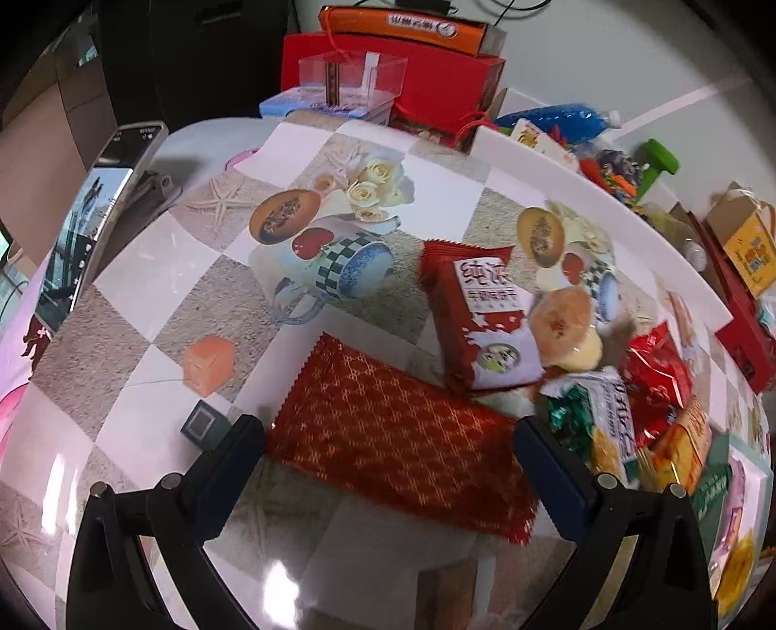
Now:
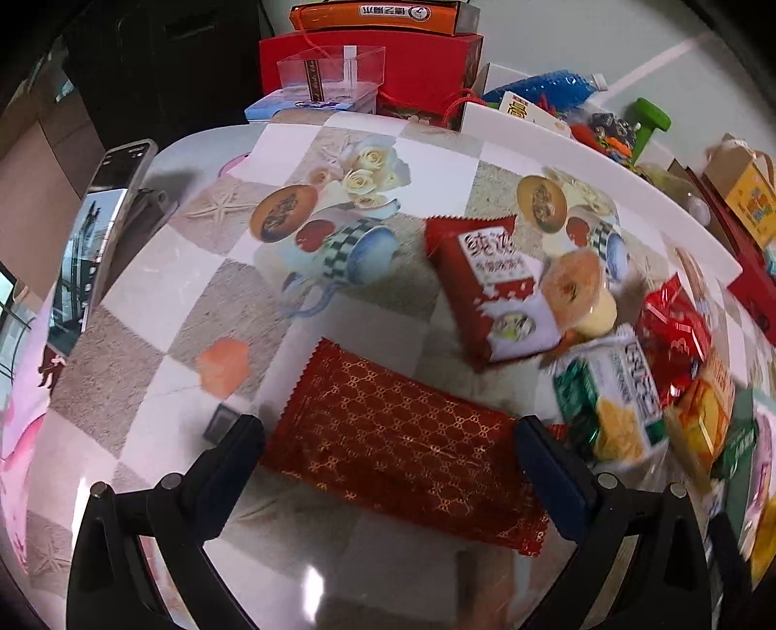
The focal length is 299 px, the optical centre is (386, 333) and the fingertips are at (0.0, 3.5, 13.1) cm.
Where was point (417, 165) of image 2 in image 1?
[422, 184]
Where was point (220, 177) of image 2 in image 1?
[226, 170]
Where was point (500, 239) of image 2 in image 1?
[495, 269]
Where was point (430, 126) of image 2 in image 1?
[440, 145]
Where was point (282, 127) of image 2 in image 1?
[294, 128]
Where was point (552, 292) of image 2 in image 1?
[539, 326]
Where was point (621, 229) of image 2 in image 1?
[616, 270]
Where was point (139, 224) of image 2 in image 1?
[140, 206]
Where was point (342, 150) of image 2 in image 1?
[351, 159]
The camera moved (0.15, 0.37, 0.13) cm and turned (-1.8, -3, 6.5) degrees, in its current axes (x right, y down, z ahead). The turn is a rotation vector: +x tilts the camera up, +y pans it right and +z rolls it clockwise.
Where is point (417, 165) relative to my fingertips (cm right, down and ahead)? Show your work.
Same point in image 1: (422, 184)
Lens distortion: too large to triangulate
Depth by eye ≈ 17.8 cm
Right of the camera ≈ 2.1 cm
Down from the camera ≈ -11.3 cm
From the fingertips = (right, down, depth) − fingertips = (2.1, -11.3, 17.8) − (0.0, 3.5, 13.1) = (2.1, -14.8, 4.7) cm
Between the fingers? no
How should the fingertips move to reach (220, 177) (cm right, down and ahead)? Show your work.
Same point in image 1: (226, 170)
Lens distortion: too large to triangulate
Depth by eye ≈ 17.7 cm
Right of the camera ≈ -12.4 cm
Down from the camera ≈ -11.7 cm
From the fingertips = (right, down, depth) − fingertips = (-12.4, -11.7, 17.7) − (0.0, 3.5, 13.1) = (-12.4, -15.2, 4.6) cm
Between the fingers? no
